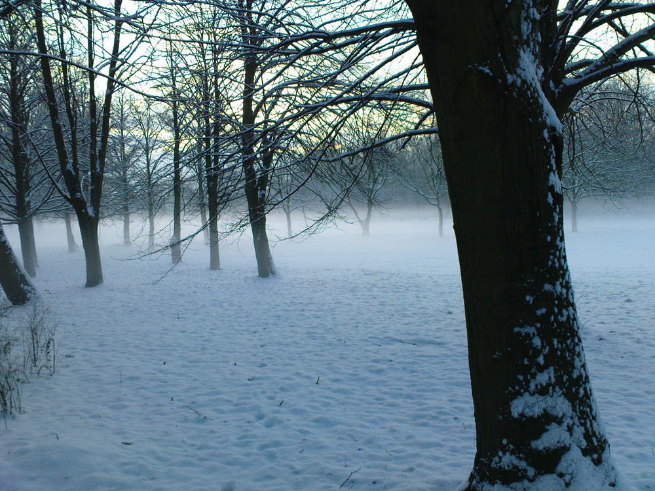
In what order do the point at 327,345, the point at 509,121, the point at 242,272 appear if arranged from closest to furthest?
the point at 509,121
the point at 327,345
the point at 242,272

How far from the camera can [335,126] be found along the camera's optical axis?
4.27 metres

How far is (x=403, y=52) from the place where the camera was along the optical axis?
13.6 ft

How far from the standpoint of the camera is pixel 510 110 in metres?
2.25

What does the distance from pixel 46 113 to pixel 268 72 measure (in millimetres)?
13186

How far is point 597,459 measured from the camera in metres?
2.45

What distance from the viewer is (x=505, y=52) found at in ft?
7.47

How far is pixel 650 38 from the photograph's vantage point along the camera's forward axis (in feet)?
14.2

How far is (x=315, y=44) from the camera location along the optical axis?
11.9 ft

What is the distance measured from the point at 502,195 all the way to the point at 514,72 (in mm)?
699

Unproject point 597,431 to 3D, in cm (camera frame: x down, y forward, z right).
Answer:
(116, 250, 168)

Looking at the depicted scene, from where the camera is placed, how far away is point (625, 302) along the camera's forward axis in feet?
29.3

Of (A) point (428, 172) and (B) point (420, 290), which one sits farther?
(A) point (428, 172)

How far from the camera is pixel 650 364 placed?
18.2ft

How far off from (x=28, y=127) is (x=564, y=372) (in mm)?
19218

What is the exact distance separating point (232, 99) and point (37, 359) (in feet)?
15.5

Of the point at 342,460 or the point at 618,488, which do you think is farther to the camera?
the point at 342,460

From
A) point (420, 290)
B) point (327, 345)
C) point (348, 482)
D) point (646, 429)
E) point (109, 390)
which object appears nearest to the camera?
point (348, 482)

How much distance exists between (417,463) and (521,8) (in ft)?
11.5

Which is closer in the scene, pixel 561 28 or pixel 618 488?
pixel 618 488

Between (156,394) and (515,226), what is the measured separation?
4613mm

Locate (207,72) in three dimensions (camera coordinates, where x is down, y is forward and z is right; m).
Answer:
(-2.42, 5.62, -1.69)

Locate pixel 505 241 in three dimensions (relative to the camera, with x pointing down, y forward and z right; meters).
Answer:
(-0.02, 2.31, 1.03)
